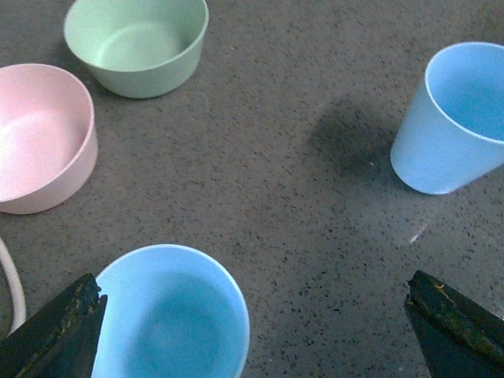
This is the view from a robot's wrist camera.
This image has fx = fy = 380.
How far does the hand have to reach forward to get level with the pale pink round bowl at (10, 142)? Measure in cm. about 21.1 centimetres
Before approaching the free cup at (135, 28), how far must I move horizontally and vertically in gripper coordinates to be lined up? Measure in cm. 8.3 centimetres to the left / 3.2 centimetres up
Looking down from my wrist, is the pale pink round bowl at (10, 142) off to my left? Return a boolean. true
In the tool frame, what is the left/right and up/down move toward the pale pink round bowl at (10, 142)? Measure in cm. 17.5 centimetres to the left / 4.3 centimetres down
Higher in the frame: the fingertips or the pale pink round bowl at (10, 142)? the pale pink round bowl at (10, 142)
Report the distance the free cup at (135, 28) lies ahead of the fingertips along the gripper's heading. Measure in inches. about 12.3 inches
